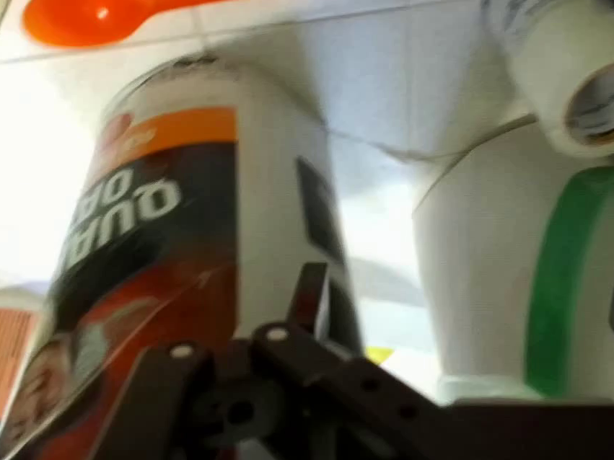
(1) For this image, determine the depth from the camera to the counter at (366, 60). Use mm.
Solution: 301 millimeters
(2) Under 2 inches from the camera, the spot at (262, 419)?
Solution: nope
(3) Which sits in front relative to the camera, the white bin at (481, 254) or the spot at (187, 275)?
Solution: the spot at (187, 275)
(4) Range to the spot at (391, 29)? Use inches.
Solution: 11 inches
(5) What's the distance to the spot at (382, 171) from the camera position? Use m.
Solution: 0.36 meters
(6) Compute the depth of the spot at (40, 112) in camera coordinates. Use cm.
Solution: 31 centimeters
